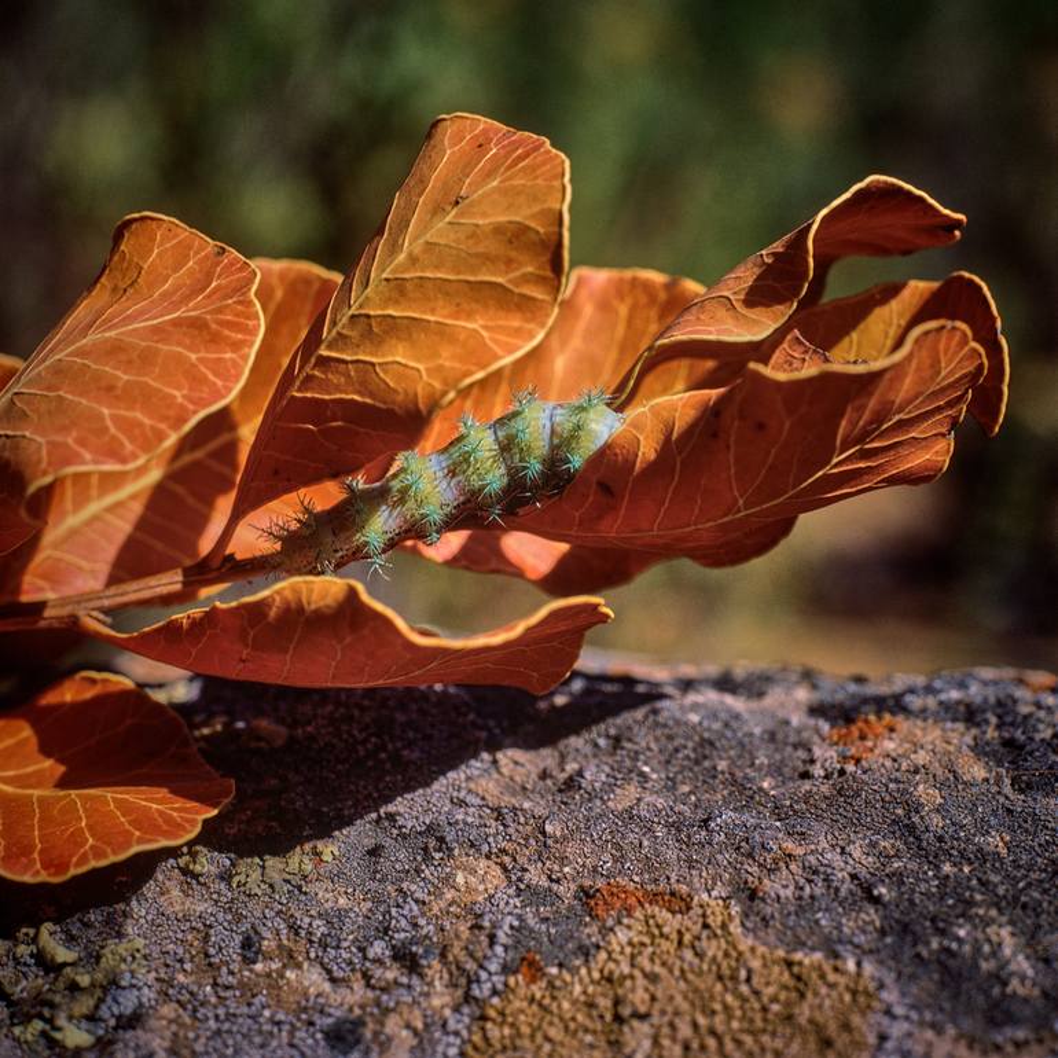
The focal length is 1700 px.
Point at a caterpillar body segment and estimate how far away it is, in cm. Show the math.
Location: (452, 484)
Opposite edges: (274, 561), (617, 412)
Size in pixels = sqrt((617 - 274)**2 + (561 - 412)**2) = 374 px
True size ~ 4.6 cm
Distance = focal length * true size / size in pixels = 1700 * 4.6 / 374 = 20.9 cm
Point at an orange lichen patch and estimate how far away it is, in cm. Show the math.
Location: (682, 998)
Opposite edges: (484, 1010), (871, 989)
Size in pixels = sqrt((871 - 484)**2 + (1010 - 989)**2) = 388 px
True size ~ 4.4 cm
Distance = focal length * true size / size in pixels = 1700 * 4.4 / 388 = 19.3 cm
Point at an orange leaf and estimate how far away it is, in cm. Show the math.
Location: (357, 639)
Opposite edges: (81, 627), (609, 618)
Size in pixels = sqrt((609 - 81)**2 + (627 - 618)**2) = 528 px
True size ~ 6.1 cm
Distance = focal length * true size / size in pixels = 1700 * 6.1 / 528 = 19.6 cm
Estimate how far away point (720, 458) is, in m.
0.20
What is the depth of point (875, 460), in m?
0.20
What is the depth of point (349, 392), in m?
0.20
